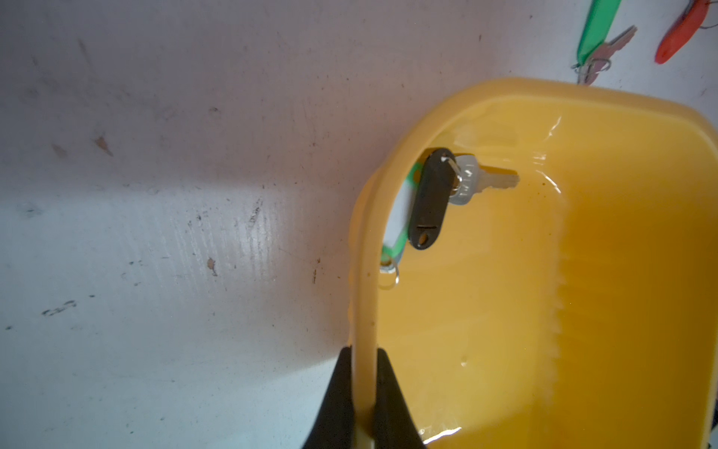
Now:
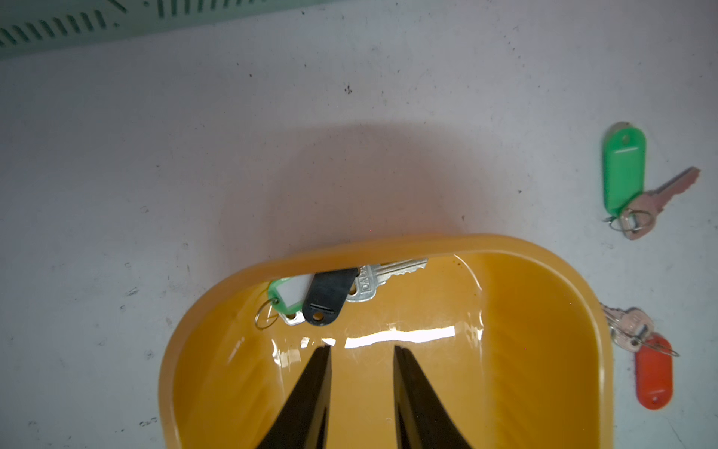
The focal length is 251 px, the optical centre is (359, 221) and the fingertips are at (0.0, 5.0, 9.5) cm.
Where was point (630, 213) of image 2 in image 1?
[592, 60]
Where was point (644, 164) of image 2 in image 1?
[616, 11]
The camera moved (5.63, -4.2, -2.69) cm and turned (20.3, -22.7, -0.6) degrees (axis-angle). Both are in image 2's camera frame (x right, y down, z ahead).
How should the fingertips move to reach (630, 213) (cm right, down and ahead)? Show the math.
Match in image 1: (592, 60)
Lens distortion: small
Corrected for the turn = (592, 60) rotated by (-20.3, 22.7, 0.6) degrees = (803, 111)
Shift in x = 803 − 630 = 173 px
Pixels from centre = 803 − 359 = 444 px
Depth = (focal length × move right − pixels from centre × move ahead) ÷ shift = (251 × 5.63 − 444 × (-2.69)) ÷ 173 = (1413.13 − (-1194.36)) ÷ 173 = 2607.49 ÷ 173 = 15.1 cm
Right of the camera = (x − centre x) × depth ÷ focal length = (630 − 359) × 15.1 ÷ 251 = 16.3 cm
Down from the camera = (y − centre y) × depth ÷ focal length = (213 − 221) × 15.1 ÷ 251 = -0.5 cm
From the fingertips = (right, down, depth) − fingertips = (16.3, -0.5, 15.1) − (0.0, 5.0, 9.5) = (16.3, -5.5, 5.6) cm
Between the fingers? no
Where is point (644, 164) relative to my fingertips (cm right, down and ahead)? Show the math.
Match in image 1: (616, 11)
Lens distortion: small
Corrected for the turn = (616, 11) rotated by (-20.3, 22.7, 0.6) degrees = (821, 53)
Shift in x = 821 − 644 = 177 px
Pixels from centre = 821 − 359 = 462 px
Depth = (focal length × move right − pixels from centre × move ahead) ÷ shift = (251 × 5.63 − 462 × (-2.69)) ÷ 177 = (1413.13 − (-1242.78)) ÷ 177 = 2655.91 ÷ 177 = 15.0 cm
Right of the camera ≈ 17.1 cm
Down from the camera ≈ -3.2 cm
From the fingertips = (right, down, depth) − fingertips = (17.1, -3.2, 15.0) − (0.0, 5.0, 9.5) = (17.1, -8.2, 5.5) cm
Between the fingers? no
